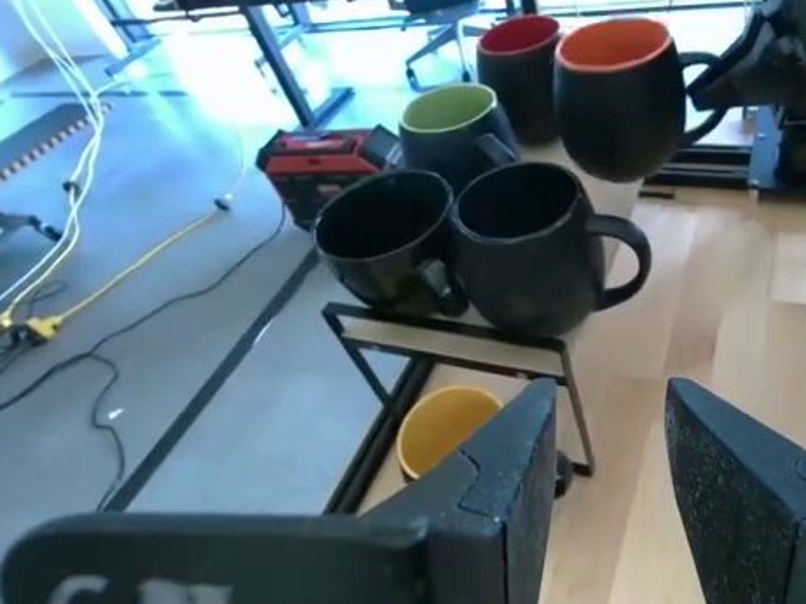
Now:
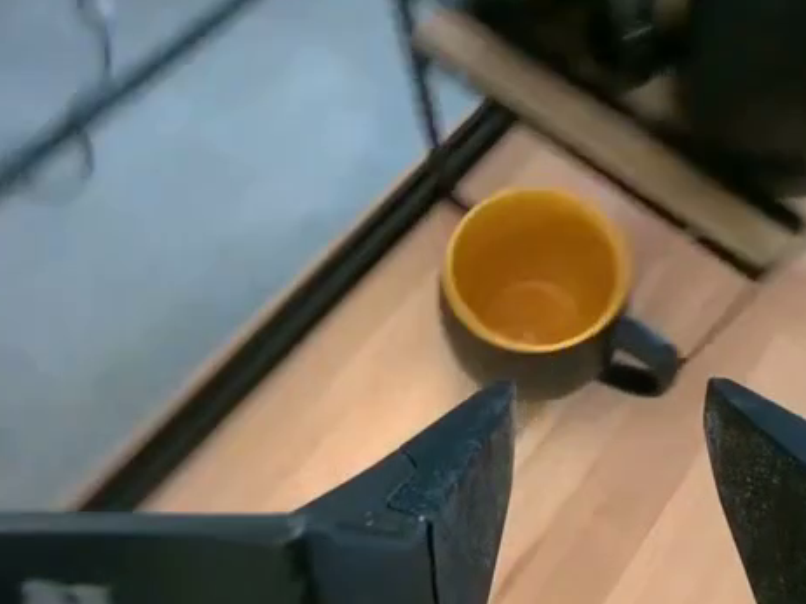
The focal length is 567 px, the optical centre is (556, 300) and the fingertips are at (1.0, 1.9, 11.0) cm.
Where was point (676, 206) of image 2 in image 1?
[509, 365]
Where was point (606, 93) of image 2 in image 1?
[451, 325]
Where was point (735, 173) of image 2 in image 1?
[529, 339]
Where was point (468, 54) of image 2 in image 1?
[377, 334]
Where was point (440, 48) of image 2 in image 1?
[360, 336]
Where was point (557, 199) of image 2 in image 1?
[456, 391]
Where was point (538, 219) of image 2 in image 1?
[450, 406]
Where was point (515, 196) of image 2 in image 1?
[432, 397]
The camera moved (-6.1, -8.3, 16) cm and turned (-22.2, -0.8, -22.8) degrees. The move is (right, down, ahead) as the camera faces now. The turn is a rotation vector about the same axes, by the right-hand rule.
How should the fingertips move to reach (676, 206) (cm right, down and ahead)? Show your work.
Same point in image 1: (509, 365)
Lens distortion: small
With the camera's turn undone = (509, 365) rotated by (22.2, 0.8, 22.8) degrees = (538, 124)
Disparity in x = 538 − 676 = -138 px
Pixels from centre = 538 − 556 = -18 px
Depth = (focal length × move right − pixels from centre × move ahead) ÷ disparity = (567 × (-6.1) − (-18) × 16) ÷ (-138) = (-3458.7 − (-288)) ÷ (-138) = -3170.7 ÷ (-138) = 23.0 cm
Right of the camera = (x − centre x) × depth ÷ focal length = (676 − 556) × 23.0 ÷ 567 = 4.9 cm
Down from the camera = (y − centre y) × depth ÷ focal length = (206 − 300) × 23.0 ÷ 567 = -3.8 cm
Offset = (right, down, depth) − fingertips = (4.9, -3.8, 23.0) − (1.0, 1.9, 11.0) = (3.9, -5.7, 12.0) cm
Between the fingers? no
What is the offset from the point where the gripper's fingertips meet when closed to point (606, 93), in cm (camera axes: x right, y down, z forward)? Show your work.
Same point in image 1: (451, 325)
Lens distortion: small
With the camera's turn undone = (451, 325) rotated by (22.2, 0.8, 22.8) degrees = (496, 58)
Disparity in x = 496 − 606 = -110 px
Pixels from centre = 496 − 556 = -60 px
Depth = (focal length × move right − pixels from centre × move ahead) ÷ disparity = (567 × (-6.1) − (-60) × 16) ÷ (-110) = (-3458.7 − (-960)) ÷ (-110) = -2498.7 ÷ (-110) = 22.7 cm
Right of the camera = (x − centre x) × depth ÷ focal length = (606 − 556) × 22.7 ÷ 567 = 2.0 cm
Down from the camera = (y − centre y) × depth ÷ focal length = (93 − 300) × 22.7 ÷ 567 = -8.3 cm
Offset = (right, down, depth) − fingertips = (2.0, -8.3, 22.7) − (1.0, 1.9, 11.0) = (1.0, -10.2, 11.7) cm
Between the fingers? no
